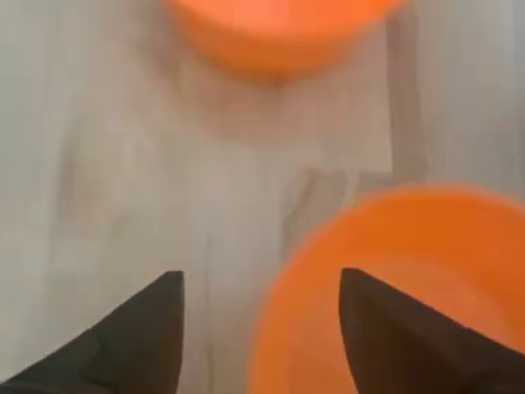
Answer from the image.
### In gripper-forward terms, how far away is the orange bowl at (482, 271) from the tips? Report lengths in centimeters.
5.3 cm

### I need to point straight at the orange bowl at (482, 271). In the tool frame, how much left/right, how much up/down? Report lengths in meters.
right: 0.084 m, down: 0.025 m

